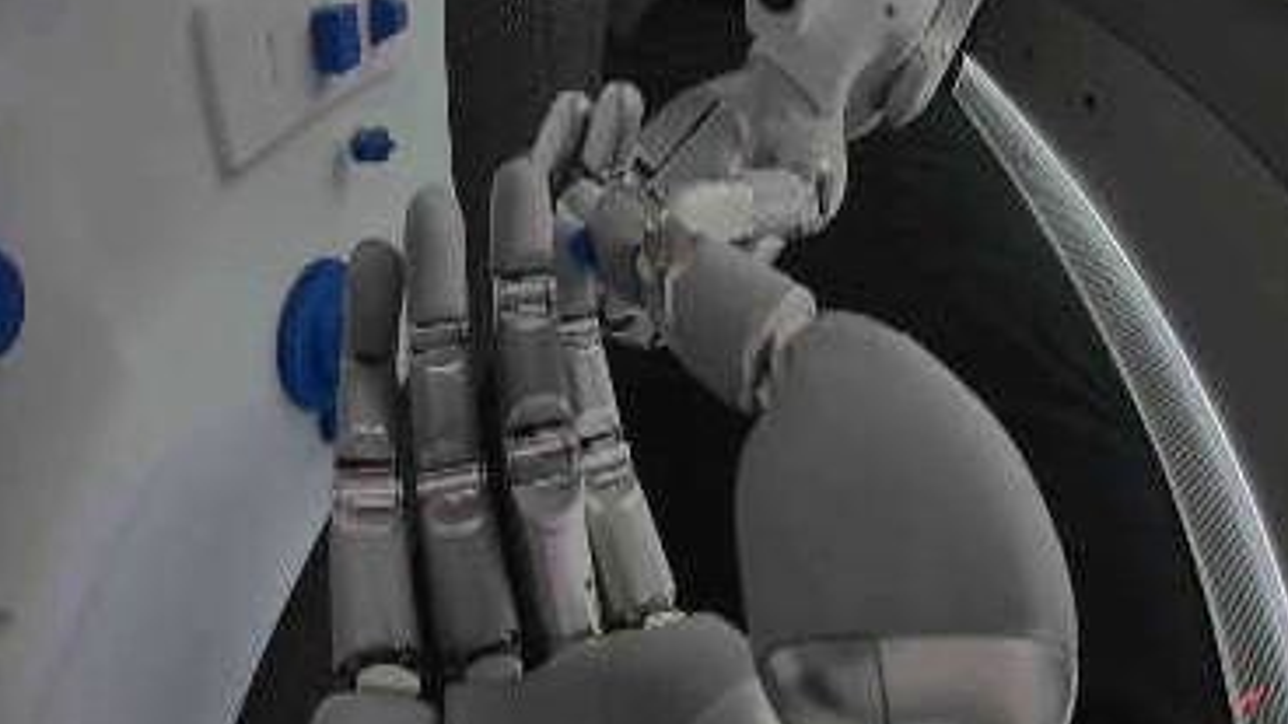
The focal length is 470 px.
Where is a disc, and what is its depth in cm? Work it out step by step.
Location: (316, 344)
Opposite edges: (304, 409), (315, 259)
Size in pixels = √((315 − 304)² + (409 − 259)²) = 150 px
Real size ≈ 5.7 cm
Distance = focal length × real size ÷ size in pixels = 470 × 5.7 ÷ 150 = 17.9 cm
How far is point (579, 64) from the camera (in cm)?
56.0
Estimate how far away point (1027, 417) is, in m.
1.082
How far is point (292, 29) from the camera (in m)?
0.128
